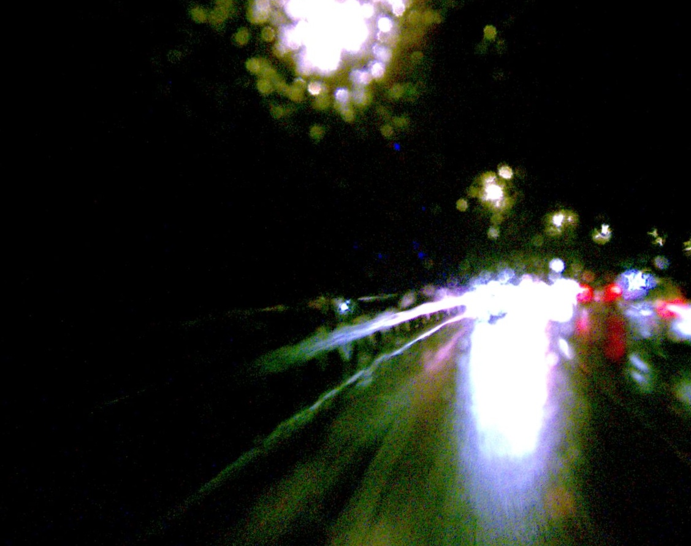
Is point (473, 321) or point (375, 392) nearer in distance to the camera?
point (375, 392)

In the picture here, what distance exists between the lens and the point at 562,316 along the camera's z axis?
70.1 feet

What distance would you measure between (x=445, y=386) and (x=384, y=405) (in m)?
1.57

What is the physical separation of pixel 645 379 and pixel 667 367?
3.31ft

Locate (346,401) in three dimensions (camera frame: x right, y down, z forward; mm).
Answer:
(3, 1807, 7979)

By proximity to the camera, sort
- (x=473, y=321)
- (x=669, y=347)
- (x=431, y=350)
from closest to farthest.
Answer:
(x=669, y=347)
(x=431, y=350)
(x=473, y=321)

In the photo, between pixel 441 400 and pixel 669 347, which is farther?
pixel 669 347

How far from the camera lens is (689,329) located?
8.28 metres

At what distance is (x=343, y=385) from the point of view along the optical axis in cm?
910

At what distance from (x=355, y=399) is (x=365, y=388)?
0.86 meters

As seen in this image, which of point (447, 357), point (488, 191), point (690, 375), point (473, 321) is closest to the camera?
point (690, 375)

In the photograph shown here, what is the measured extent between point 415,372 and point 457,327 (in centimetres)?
930

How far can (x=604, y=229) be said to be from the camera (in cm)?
2074

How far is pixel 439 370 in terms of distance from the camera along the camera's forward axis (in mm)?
10573

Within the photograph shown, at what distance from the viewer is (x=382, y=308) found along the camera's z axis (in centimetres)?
2481

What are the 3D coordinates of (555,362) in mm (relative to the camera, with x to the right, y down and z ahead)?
(4172, 1809, 10667)

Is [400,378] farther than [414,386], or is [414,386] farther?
[400,378]

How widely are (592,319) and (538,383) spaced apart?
13.8 meters

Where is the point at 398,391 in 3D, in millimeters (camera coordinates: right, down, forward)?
(820, 1850, 8729)

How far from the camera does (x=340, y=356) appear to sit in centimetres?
1123

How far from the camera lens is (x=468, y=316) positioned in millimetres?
24012

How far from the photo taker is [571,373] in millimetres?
9219

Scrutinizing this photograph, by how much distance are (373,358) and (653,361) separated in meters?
5.73
